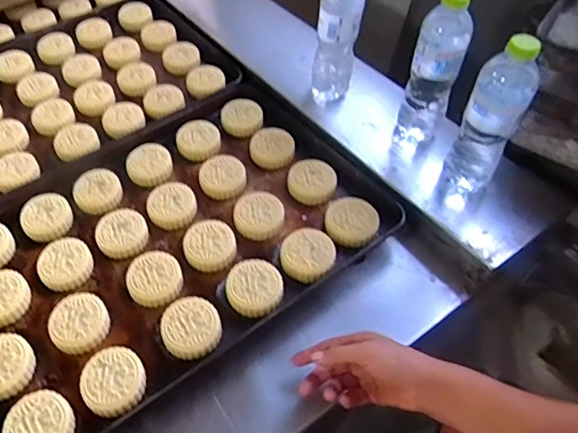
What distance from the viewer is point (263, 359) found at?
2.102 ft

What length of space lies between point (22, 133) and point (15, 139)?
0.016 meters

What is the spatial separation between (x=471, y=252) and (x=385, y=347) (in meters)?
0.217

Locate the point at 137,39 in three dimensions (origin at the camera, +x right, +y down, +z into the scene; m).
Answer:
(-0.309, -0.362, 0.959)

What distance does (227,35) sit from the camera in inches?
46.54

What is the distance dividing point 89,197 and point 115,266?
0.397 ft

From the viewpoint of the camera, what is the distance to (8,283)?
0.629 m

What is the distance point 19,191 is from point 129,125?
212mm

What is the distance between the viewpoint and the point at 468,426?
1.669 ft

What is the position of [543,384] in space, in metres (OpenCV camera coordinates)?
(0.463, 0.307, 1.014)

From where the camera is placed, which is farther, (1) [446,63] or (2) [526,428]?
(1) [446,63]

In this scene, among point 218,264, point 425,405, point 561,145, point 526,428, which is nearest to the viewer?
point 526,428

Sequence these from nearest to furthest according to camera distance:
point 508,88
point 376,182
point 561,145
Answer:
1. point 508,88
2. point 376,182
3. point 561,145

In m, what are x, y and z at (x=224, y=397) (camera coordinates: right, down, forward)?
(-0.080, 0.215, 0.606)

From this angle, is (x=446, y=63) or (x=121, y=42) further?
(x=121, y=42)

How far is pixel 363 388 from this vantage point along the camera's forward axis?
58.5 centimetres

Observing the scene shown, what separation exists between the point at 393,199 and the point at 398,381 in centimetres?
27.9

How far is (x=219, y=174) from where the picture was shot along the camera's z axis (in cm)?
75.6

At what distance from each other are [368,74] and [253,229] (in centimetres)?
37.9

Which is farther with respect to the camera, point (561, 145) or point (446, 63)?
point (561, 145)

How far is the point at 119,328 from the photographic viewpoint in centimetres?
62.6

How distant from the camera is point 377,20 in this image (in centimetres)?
160.2

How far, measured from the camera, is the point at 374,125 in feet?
2.691
